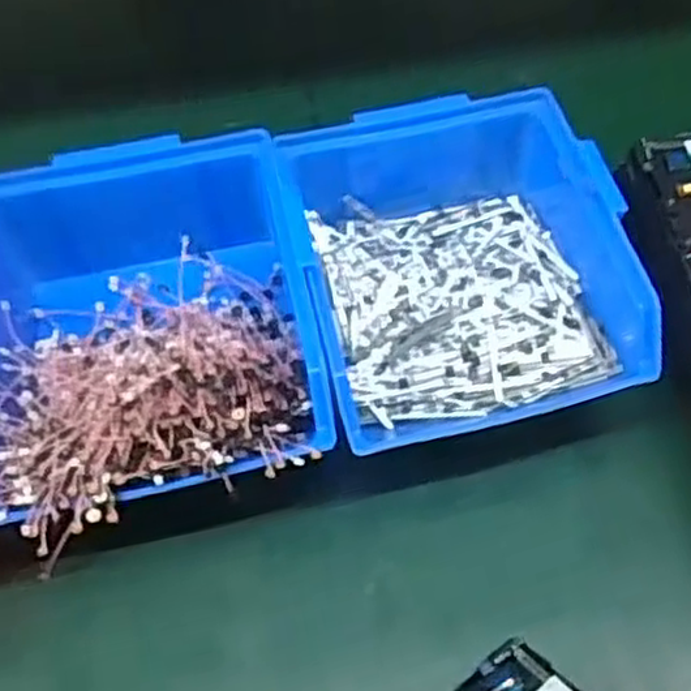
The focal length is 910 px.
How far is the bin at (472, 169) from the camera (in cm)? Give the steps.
Edges: (308, 296), (626, 208)
Actual size: about 13.6 cm
Apparent size = sqrt((626 - 308)^2 + (296 - 208)^2) = 330 px
Distance = focal length * actual size / apparent size = 910 * 13.6 / 330 = 37.5 cm
